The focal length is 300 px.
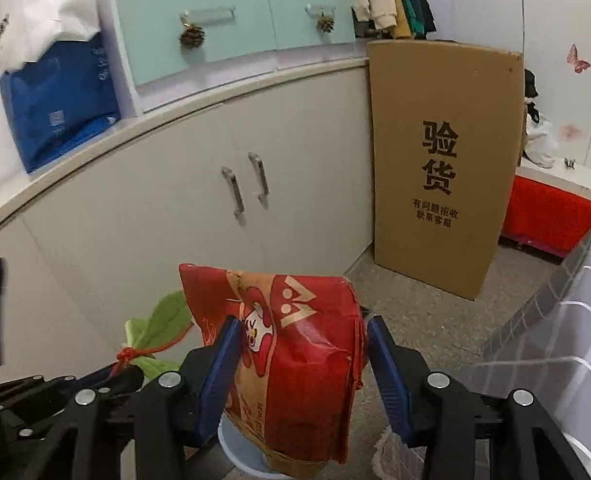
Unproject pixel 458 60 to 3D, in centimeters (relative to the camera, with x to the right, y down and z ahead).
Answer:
(40.2, -45.6, 56.8)

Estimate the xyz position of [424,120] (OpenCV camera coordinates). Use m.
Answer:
(0.357, -0.338, 0.736)

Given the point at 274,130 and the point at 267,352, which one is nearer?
the point at 267,352

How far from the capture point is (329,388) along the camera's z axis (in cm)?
8.8

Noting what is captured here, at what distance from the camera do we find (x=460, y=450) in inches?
1.72

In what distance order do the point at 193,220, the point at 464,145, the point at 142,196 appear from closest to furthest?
the point at 142,196 → the point at 193,220 → the point at 464,145

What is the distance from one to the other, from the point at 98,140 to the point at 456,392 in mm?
500

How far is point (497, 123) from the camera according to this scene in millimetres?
602

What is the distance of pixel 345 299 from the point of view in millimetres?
101

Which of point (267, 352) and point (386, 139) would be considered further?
point (386, 139)

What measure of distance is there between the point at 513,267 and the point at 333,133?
3.069 feet

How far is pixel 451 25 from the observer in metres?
0.948

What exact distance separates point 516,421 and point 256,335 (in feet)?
0.294

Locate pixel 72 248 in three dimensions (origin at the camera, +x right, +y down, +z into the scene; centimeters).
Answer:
(-32.8, 0.9, 35.1)

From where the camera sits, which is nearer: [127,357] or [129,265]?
[127,357]

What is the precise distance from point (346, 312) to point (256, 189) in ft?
1.779

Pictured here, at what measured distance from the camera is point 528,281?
93.4 cm

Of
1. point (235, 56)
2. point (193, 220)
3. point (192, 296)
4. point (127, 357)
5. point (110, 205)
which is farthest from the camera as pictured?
point (235, 56)

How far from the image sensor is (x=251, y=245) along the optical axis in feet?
2.139

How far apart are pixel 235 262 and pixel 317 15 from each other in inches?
27.82

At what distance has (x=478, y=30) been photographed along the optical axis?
90.7cm

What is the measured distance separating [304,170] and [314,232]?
0.632 ft

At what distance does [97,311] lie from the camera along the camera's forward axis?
1.324 feet
